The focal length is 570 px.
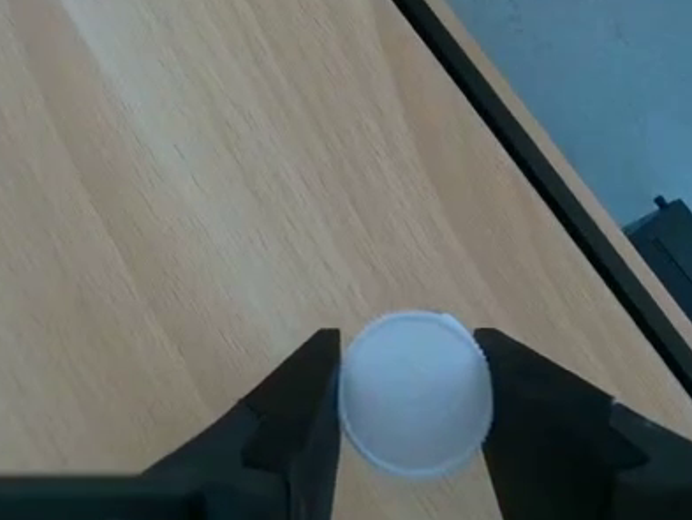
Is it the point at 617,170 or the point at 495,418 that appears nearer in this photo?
the point at 495,418

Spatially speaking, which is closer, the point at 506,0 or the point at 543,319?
the point at 543,319

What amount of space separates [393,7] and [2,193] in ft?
0.41

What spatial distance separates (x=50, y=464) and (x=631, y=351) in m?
0.15

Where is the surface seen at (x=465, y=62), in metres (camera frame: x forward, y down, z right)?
(0.178, -0.062, 0.037)

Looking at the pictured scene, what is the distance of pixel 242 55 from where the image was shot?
0.552 feet

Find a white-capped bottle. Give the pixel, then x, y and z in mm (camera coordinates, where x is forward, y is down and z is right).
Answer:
(411, 393), at (91, 21, 10)

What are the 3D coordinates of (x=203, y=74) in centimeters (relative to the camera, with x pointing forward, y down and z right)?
(16.7, -5.4, -4.2)

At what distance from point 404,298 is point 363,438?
6.8 centimetres

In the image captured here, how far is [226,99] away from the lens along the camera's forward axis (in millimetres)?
166

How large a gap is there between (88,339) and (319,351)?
87 millimetres

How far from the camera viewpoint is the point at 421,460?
0.09 meters

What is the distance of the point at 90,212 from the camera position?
0.16m

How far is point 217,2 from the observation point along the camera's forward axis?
172 mm

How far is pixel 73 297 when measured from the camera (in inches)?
6.06

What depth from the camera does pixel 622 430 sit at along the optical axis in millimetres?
67

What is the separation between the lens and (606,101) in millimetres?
1103
